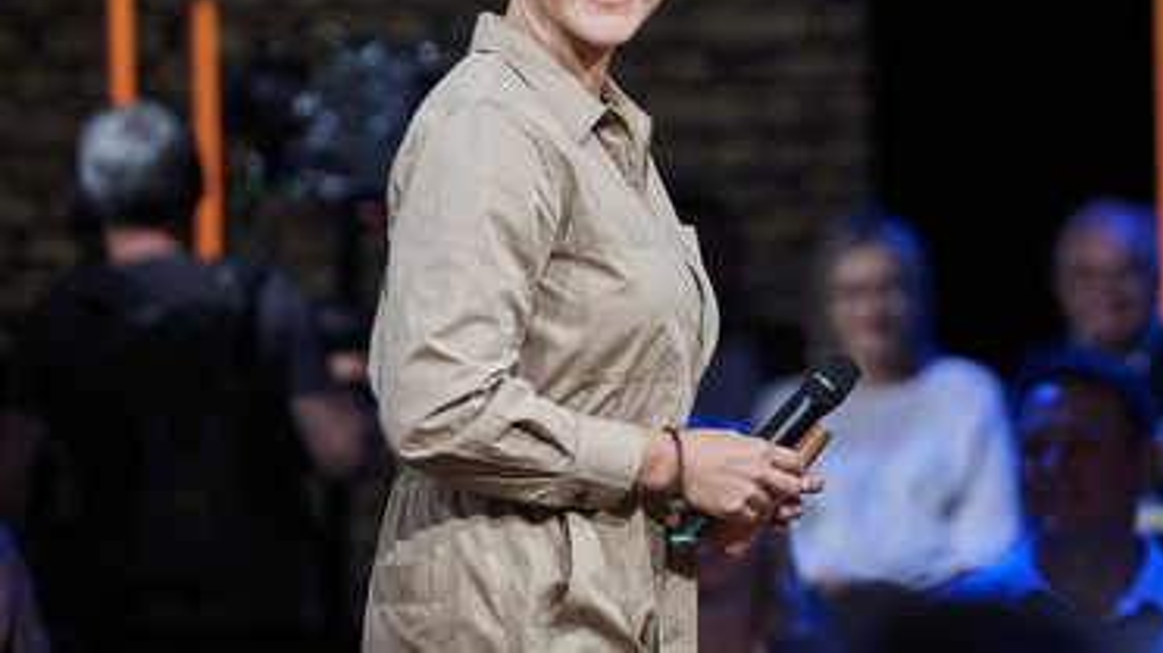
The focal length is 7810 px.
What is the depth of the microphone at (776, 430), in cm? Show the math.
Edges: (853, 358), (671, 546)
Real span parallel to the image plane ≈ 23.3 cm
Span in pixels = √((853 - 671)² + (546 - 358)²) = 262 px
Distance = focal length × real span / span in pixels = 7810 × 23.3 / 262 = 694.6 cm
